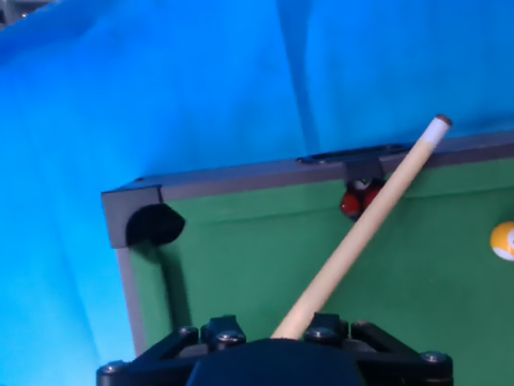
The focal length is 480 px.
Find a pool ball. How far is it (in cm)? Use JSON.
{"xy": [512, 241], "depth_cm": 31.3}
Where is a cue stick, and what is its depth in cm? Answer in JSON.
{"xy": [360, 232], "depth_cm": 30.8}
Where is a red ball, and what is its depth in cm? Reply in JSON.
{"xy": [354, 201], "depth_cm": 36.0}
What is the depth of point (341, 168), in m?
0.314
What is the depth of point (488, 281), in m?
0.343
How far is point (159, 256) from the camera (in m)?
0.342
